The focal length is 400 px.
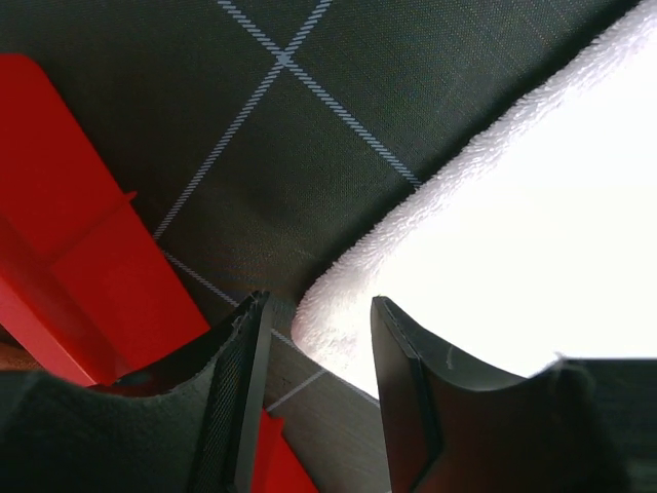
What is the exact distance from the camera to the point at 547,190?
0.146 metres

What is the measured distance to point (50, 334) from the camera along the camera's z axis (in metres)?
0.107

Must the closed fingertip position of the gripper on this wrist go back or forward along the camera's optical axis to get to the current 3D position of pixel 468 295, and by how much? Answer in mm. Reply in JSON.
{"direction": "forward", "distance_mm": 26}

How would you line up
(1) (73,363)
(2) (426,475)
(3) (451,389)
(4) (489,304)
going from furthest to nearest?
(4) (489,304) > (1) (73,363) > (2) (426,475) > (3) (451,389)

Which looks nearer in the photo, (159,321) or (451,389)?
(451,389)

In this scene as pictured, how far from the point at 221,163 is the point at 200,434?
0.118 m

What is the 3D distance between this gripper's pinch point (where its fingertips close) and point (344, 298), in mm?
30

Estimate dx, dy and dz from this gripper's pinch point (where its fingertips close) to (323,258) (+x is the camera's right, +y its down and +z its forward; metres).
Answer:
(0.001, -0.014, 0.028)

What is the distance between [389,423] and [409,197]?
0.085m

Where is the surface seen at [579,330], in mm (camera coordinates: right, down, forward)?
(113, 37, 181)

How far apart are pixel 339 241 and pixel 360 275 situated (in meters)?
0.017

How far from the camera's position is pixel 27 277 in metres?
0.103

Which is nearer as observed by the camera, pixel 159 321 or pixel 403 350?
pixel 403 350

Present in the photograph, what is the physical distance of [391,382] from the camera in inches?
3.94

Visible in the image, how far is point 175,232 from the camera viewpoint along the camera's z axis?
180 millimetres

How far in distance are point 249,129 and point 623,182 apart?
0.136 meters

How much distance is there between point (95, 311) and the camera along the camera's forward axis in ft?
0.411

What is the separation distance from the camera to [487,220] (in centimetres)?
15.5

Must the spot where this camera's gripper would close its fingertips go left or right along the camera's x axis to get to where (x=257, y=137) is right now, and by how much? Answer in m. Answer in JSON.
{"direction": "left", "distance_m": 0.024}

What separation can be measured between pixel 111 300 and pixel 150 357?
0.084ft

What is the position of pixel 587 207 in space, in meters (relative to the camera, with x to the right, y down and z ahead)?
(0.096, -0.015, 0.149)

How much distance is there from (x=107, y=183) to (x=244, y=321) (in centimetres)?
9.3

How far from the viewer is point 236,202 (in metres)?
0.168

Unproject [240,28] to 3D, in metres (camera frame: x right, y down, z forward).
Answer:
(-0.029, -0.073, 0.133)

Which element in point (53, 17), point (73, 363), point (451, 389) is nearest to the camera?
point (451, 389)

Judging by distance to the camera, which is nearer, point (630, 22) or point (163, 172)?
point (630, 22)

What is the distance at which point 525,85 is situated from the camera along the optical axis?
0.131m
